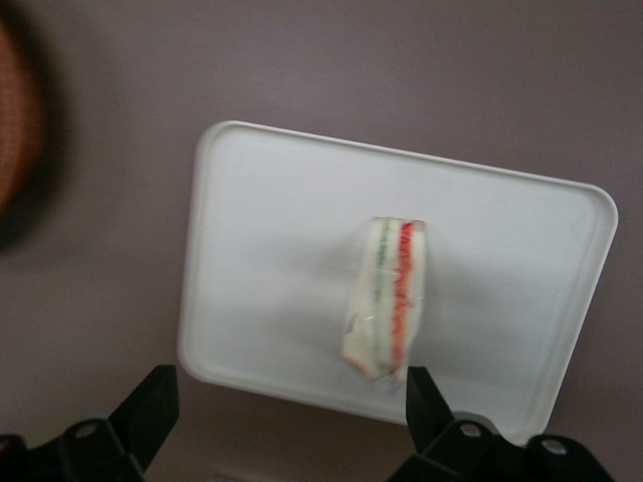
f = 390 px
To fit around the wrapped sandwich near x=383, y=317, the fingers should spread 0.060 m.
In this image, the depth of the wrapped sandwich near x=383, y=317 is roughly 0.334 m.
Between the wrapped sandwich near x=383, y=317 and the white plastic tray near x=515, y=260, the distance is 0.138 m.
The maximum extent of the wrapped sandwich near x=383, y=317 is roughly 0.145 m.
